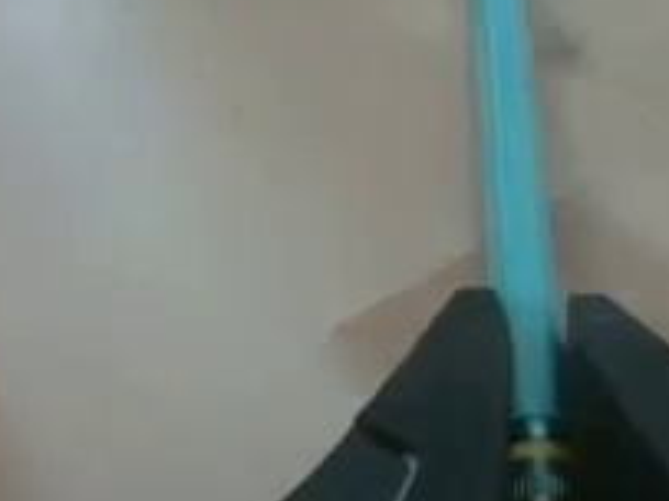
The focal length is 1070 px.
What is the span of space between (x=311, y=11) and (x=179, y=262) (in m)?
0.05

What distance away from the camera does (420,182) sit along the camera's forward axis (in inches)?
5.09

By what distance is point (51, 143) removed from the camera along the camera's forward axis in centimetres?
14.0

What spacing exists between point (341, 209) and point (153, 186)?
0.078 feet

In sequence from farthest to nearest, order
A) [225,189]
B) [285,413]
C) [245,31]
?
1. [245,31]
2. [225,189]
3. [285,413]

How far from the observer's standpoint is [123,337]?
11.7cm

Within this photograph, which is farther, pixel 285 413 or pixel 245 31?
pixel 245 31

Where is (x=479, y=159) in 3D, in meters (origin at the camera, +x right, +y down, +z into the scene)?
(0.018, -0.011, 0.130)

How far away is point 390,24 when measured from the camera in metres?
0.15

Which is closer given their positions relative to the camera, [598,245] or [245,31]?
[598,245]

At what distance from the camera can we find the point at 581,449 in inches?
3.46

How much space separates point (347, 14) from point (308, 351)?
6.2 cm

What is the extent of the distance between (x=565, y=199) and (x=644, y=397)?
0.160 feet

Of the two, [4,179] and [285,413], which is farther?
[4,179]

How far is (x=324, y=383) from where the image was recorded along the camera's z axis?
110 mm

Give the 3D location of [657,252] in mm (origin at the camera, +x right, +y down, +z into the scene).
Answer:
(36, 0, 118)

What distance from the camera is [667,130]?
0.13m

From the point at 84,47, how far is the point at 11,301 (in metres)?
0.05

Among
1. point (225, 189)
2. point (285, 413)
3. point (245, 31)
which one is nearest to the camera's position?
point (285, 413)

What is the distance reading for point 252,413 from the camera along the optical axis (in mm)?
108

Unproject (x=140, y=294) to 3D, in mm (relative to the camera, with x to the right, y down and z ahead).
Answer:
(-21, 5, 121)

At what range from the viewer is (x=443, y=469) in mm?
69

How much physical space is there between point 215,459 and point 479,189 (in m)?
0.04
